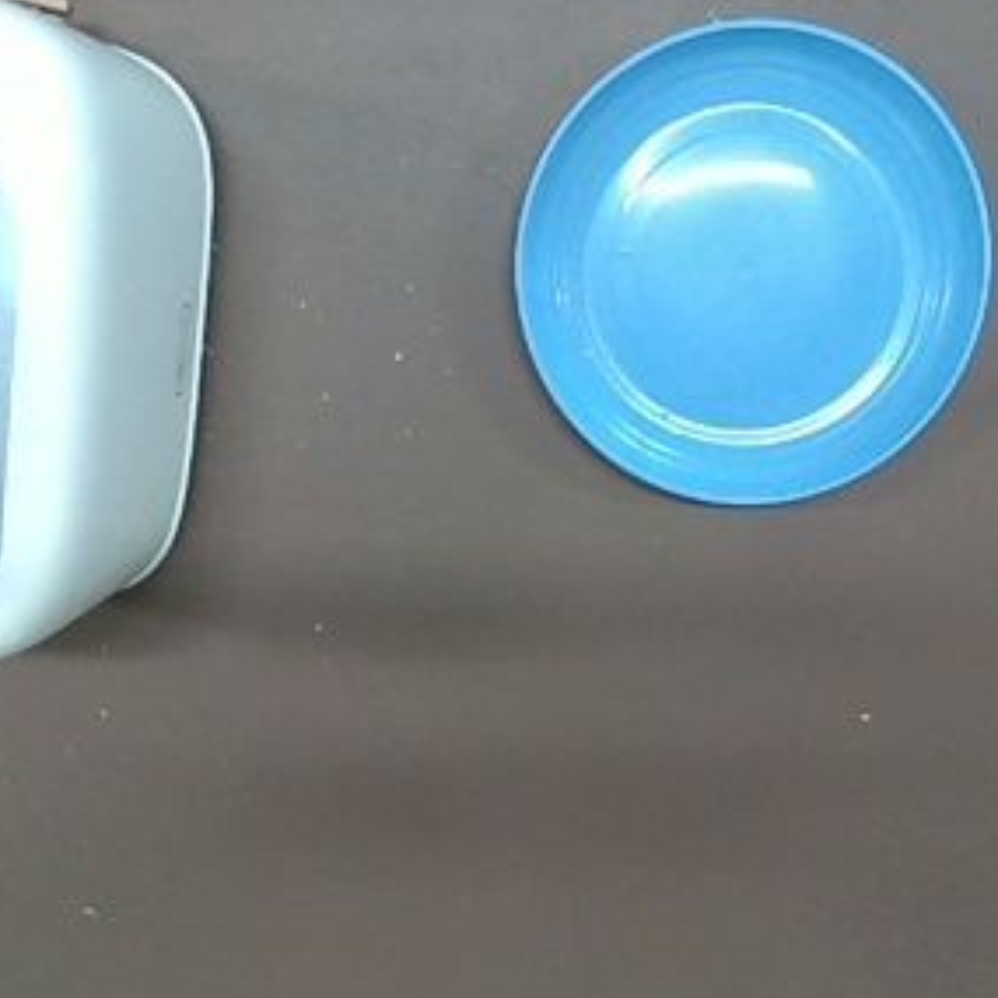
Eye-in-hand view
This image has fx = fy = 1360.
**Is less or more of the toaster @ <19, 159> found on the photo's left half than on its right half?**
More.

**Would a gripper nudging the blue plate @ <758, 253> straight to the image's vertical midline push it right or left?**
Left.

